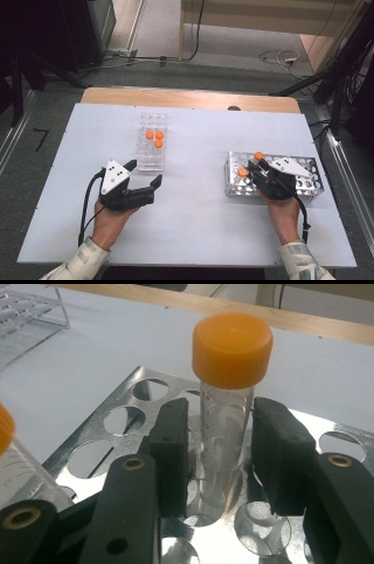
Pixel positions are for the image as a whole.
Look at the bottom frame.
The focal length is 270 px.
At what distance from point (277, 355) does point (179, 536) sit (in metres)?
0.251

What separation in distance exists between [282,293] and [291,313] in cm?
106.9

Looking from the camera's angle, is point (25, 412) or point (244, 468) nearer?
point (244, 468)

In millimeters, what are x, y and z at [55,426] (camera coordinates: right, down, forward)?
(-104, 2, 221)

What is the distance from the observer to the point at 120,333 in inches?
12.61

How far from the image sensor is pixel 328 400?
0.238m

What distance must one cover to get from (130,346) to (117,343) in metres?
0.017

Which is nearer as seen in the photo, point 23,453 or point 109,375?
point 23,453

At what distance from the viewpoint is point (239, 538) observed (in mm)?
87

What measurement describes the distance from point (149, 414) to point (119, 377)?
15.9 centimetres

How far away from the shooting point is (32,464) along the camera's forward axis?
2.81 inches

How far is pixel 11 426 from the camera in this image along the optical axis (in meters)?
0.062

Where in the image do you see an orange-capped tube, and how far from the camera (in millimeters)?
[227, 392], 68 millimeters

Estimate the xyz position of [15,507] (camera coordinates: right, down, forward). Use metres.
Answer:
(-0.036, 0.017, 0.058)

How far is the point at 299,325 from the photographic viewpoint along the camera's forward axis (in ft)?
1.205

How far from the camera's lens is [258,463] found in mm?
87

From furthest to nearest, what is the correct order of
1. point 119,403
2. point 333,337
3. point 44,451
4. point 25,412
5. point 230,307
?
point 230,307, point 333,337, point 25,412, point 44,451, point 119,403

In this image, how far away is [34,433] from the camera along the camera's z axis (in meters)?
0.217
